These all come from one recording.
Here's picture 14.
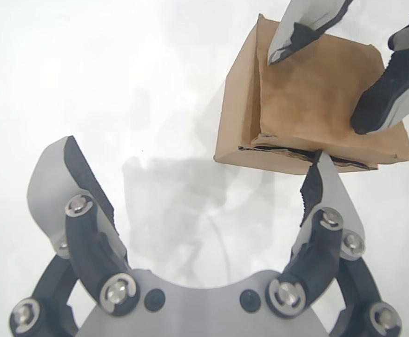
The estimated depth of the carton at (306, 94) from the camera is eleven centimetres.
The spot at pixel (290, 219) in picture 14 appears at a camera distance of twenty centimetres.
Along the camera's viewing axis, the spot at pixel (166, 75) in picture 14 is nineteen centimetres out.
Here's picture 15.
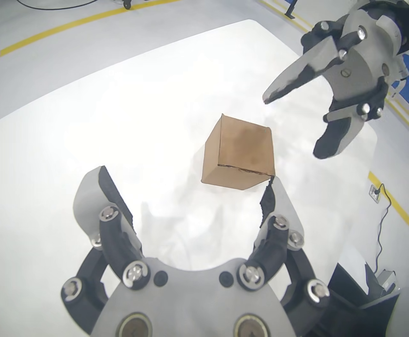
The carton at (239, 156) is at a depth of twenty centimetres.
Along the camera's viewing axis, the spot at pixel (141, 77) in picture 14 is nineteen centimetres out.
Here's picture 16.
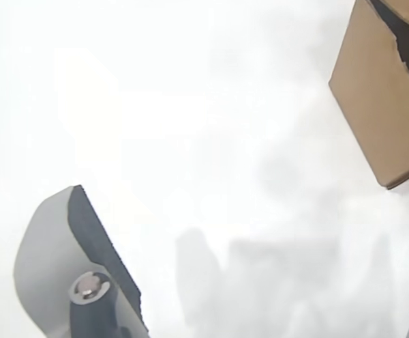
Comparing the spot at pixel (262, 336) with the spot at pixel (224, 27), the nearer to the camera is the spot at pixel (262, 336).
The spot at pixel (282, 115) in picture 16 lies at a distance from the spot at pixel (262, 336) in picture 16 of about fourteen centimetres.
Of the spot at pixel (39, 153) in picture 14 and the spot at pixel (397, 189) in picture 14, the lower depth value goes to the spot at pixel (39, 153) in picture 14.
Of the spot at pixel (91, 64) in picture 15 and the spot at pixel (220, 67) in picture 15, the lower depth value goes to the spot at pixel (220, 67) in picture 15.
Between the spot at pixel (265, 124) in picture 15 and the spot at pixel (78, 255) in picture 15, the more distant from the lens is the spot at pixel (265, 124) in picture 15.
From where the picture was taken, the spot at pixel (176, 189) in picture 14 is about nineteen centimetres away.
